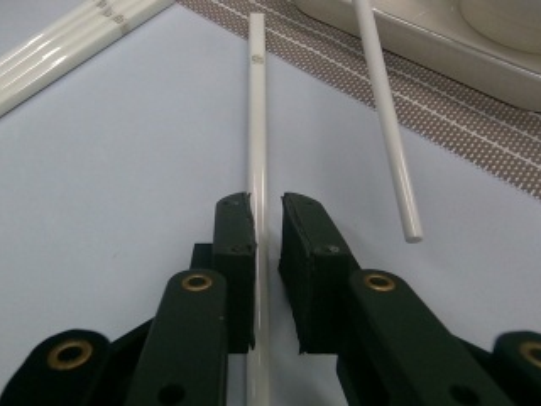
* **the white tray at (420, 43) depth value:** 15.0 cm
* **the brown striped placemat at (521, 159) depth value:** 13.7 cm
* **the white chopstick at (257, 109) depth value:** 14.0 cm
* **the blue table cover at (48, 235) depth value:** 11.2 cm
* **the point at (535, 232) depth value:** 12.3 cm
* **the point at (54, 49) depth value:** 15.2 cm
